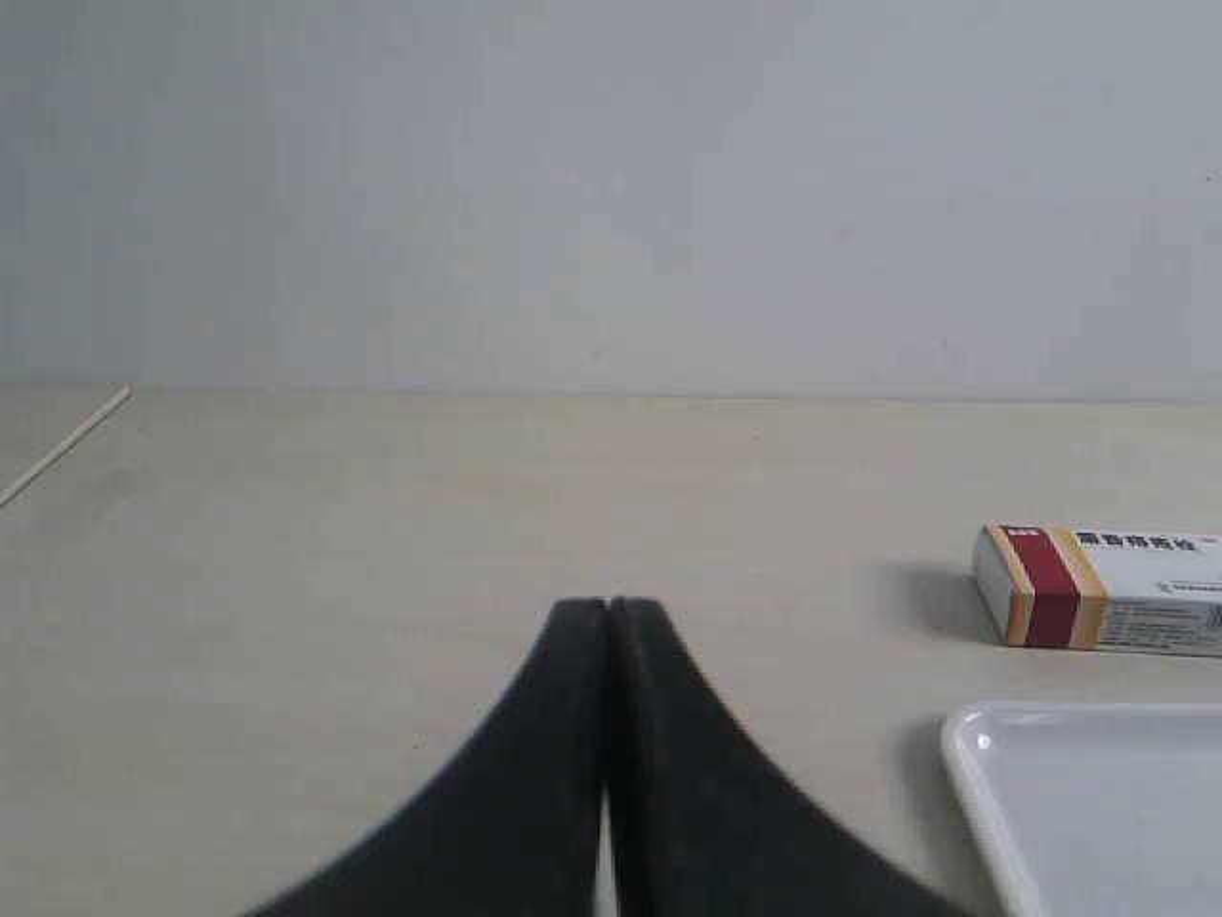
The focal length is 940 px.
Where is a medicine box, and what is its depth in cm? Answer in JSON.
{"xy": [1106, 591], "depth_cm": 44.3}
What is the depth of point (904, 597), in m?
0.49
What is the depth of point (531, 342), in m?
0.71
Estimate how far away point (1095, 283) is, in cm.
68.1
